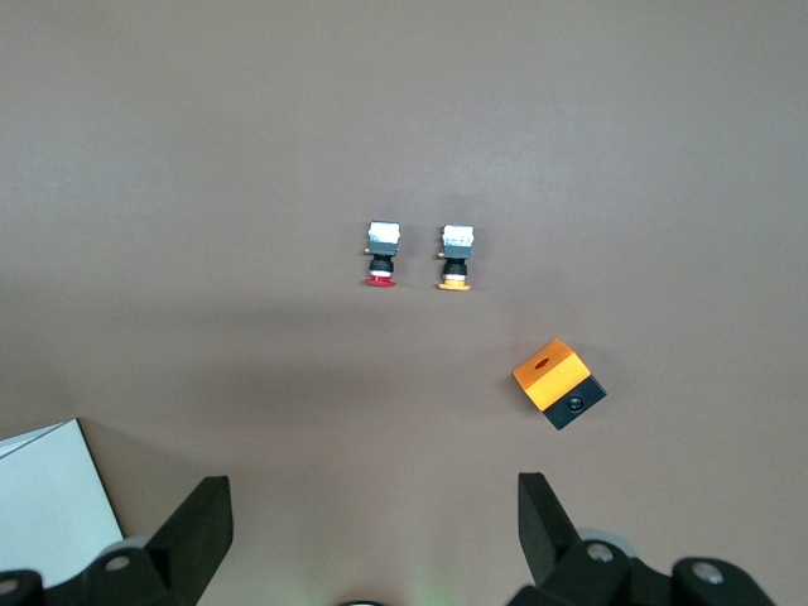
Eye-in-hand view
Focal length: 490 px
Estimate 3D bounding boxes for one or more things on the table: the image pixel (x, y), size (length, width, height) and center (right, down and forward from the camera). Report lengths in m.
yellow and black block: [558, 383], [0.074, 0.072, 0.077], [0.182, 0.092, 0.589] m

